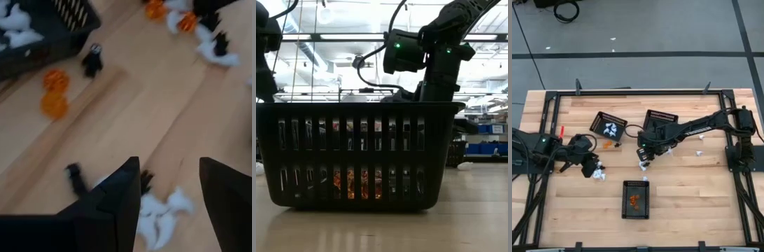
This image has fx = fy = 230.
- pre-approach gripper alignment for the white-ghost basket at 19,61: 120 millimetres to the left, 44 millimetres up
